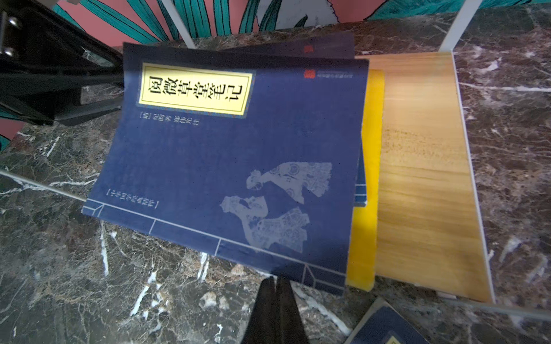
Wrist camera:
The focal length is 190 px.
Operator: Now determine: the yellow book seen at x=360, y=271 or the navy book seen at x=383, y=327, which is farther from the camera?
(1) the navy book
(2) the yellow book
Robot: (1)
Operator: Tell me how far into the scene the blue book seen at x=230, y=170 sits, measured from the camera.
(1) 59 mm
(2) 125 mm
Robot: (2)
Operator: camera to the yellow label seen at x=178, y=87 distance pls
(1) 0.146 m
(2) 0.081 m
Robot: (1)
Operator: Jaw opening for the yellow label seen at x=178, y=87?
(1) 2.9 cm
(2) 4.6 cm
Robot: (1)
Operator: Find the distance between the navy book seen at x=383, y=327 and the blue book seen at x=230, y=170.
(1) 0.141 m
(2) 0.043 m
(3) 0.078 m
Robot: (1)
